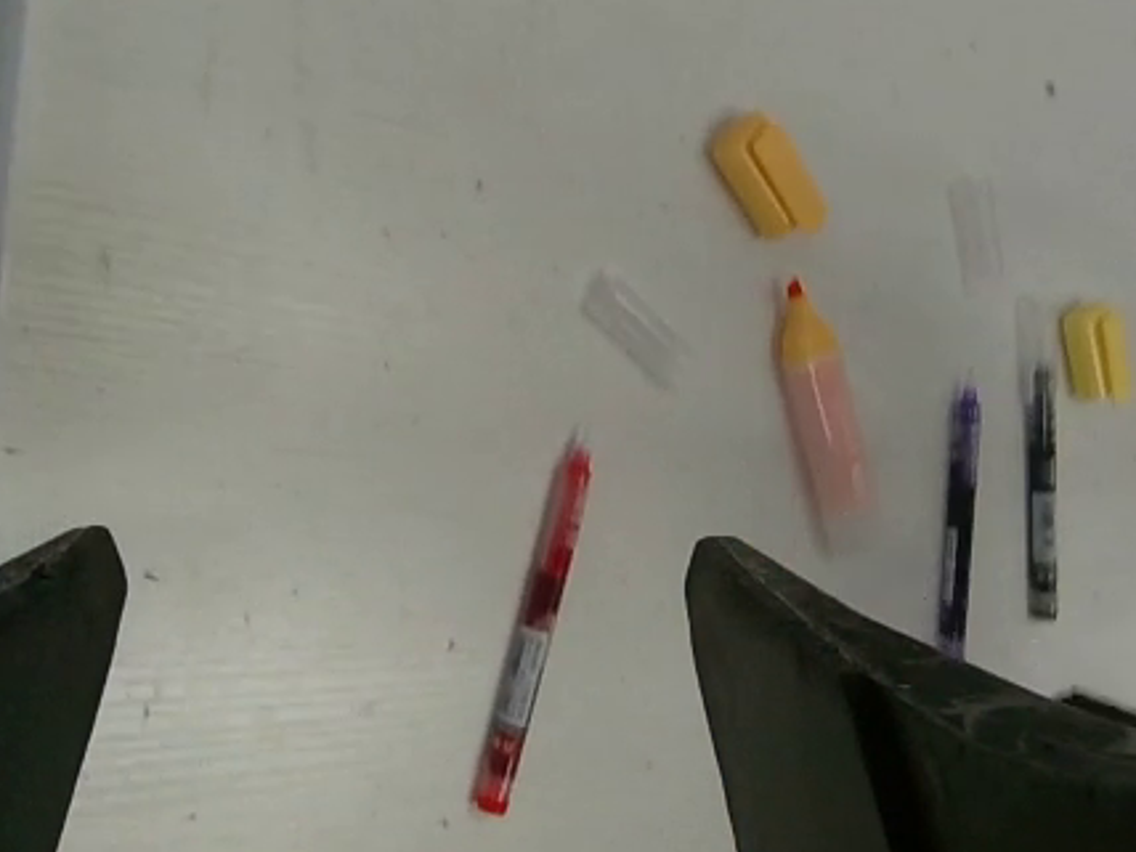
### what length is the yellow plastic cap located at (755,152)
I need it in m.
0.044

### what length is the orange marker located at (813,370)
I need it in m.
0.095

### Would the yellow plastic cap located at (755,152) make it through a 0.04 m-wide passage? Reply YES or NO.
YES

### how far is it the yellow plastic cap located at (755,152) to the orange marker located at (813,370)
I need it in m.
0.079

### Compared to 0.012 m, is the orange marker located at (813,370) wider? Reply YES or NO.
YES

